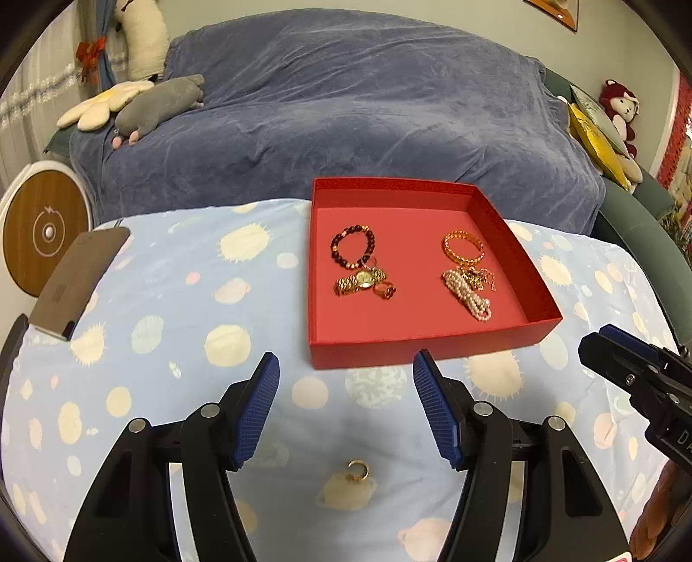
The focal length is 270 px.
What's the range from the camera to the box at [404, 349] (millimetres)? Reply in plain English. The camera sees the box at [404, 349] at a depth of 198 mm.
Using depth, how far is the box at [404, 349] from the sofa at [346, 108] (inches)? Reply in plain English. The estimated distance from the sofa at [346, 108] to the box at [404, 349] is 32.8 in.
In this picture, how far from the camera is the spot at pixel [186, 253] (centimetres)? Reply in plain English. Seen from the camera, the spot at pixel [186, 253] lies at a depth of 29.6 cm.
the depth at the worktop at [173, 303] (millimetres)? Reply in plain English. Measured from the camera, the worktop at [173, 303] is 248 mm away.
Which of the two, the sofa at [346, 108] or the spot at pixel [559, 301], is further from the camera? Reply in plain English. Of the two, the sofa at [346, 108] and the spot at pixel [559, 301], the farther is the sofa at [346, 108].
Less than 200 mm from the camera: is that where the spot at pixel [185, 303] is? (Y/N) N
